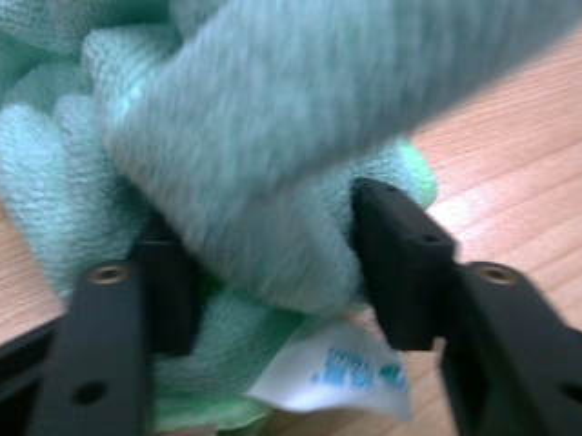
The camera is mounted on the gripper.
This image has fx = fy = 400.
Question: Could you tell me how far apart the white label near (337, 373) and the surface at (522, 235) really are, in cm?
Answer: 8.2

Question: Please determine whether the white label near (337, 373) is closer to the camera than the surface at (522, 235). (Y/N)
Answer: Y

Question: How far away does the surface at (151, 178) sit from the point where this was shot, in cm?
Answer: 6.5

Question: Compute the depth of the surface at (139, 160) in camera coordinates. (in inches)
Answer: 2.5

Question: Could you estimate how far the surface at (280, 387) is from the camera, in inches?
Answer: 3.2

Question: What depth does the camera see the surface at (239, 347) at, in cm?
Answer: 8.1

